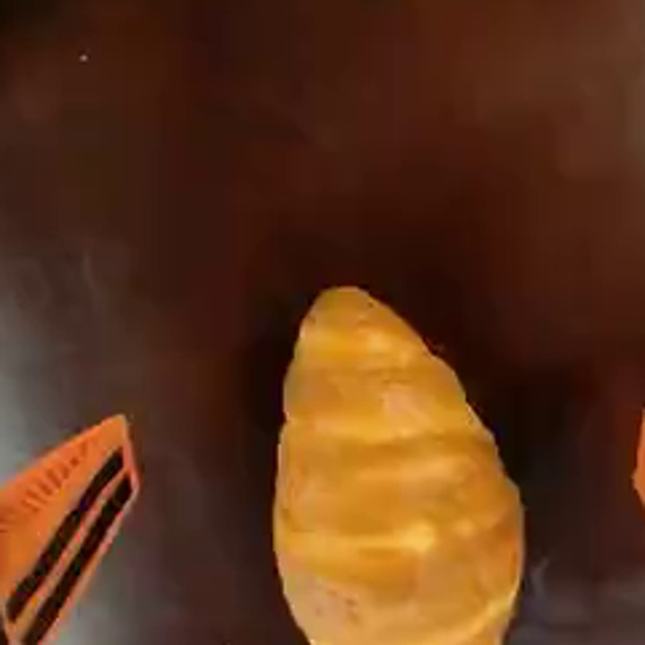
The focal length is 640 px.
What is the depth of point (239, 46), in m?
0.183
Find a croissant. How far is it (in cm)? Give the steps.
Location: (397, 501)
Edges: (275, 526), (523, 546)
Size in pixels = √((523 − 275)² + (546 − 526)²) = 249 px
Physical size ≈ 6.6 cm
Depth = focal length × physical size / size in pixels = 640 × 6.6 / 249 = 17.0 cm
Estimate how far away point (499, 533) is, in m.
0.166
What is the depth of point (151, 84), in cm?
18.7
